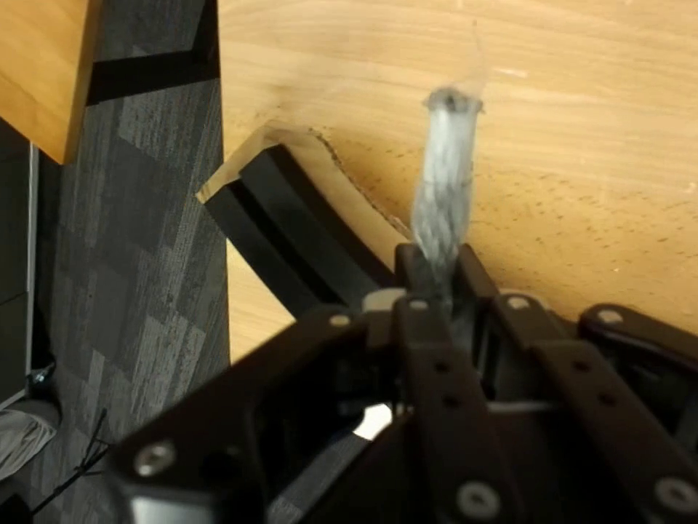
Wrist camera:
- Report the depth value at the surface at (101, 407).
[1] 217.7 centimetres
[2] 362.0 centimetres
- 1
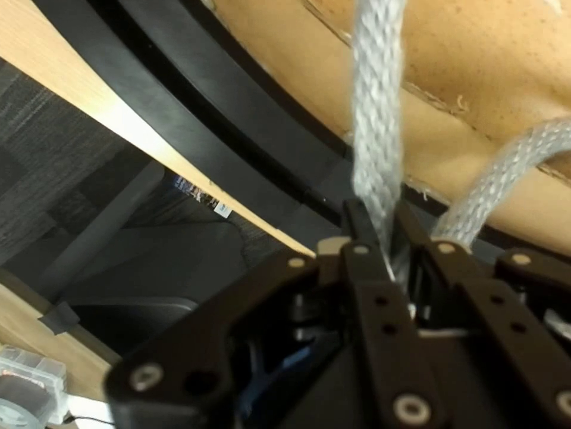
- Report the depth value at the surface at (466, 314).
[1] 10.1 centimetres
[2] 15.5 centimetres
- 1
